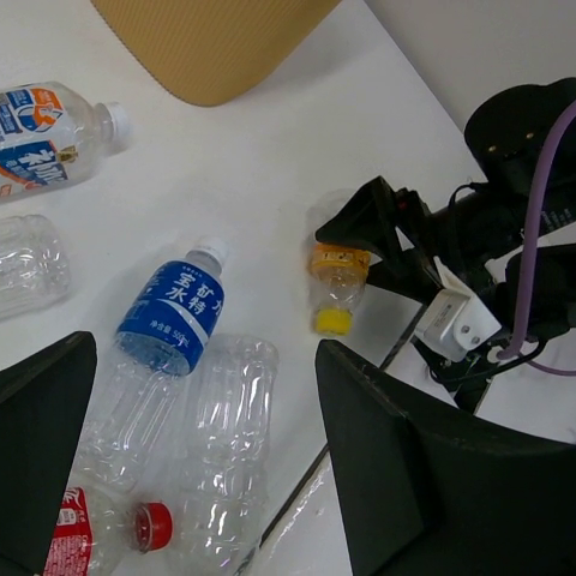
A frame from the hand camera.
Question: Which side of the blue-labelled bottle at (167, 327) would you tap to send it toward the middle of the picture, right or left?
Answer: left

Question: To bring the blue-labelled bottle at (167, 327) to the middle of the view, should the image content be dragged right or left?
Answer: right

